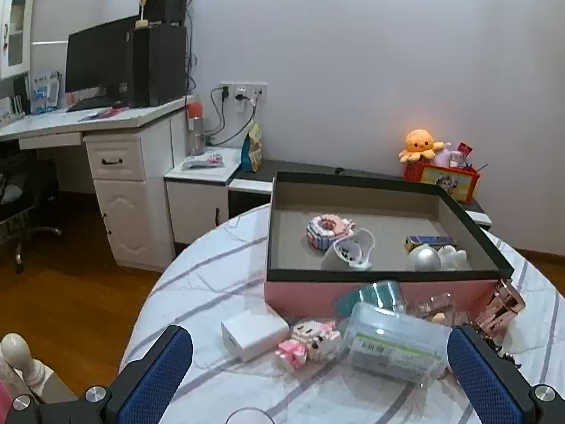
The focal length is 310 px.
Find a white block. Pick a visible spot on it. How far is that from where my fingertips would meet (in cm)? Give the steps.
Where the fingertips would meet: at (316, 319), depth ≈ 13.1 cm
White block: at (255, 333), depth ≈ 25.3 cm
Forward = object depth - fingertip depth = 25.3 - 13.1 = 12.2 cm
Right of the fingertips ≈ -5.3 cm
Down from the fingertips ≈ 4.6 cm
Straight-line distance = √(forward² + right² + down²) = √(12.2² + (-5.3)² + 4.6²) = 14.1 cm
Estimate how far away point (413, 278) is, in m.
0.290
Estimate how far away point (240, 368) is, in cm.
24.0
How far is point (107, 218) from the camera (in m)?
1.152
